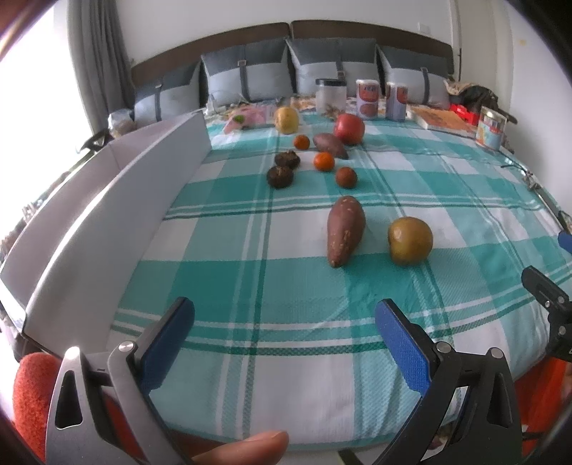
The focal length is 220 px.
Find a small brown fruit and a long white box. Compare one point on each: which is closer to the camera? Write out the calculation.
Small brown fruit: at (346, 176), depth ≈ 28.5 cm
Long white box: at (107, 200), depth ≈ 18.3 cm
Depths: 18.3 < 28.5
Closer: long white box
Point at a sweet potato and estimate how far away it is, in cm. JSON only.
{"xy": [345, 229], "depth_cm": 20.1}
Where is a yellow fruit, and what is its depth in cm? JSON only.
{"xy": [286, 120], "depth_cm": 44.3}
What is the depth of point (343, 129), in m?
0.371
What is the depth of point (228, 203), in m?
0.303
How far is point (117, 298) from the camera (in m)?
0.195
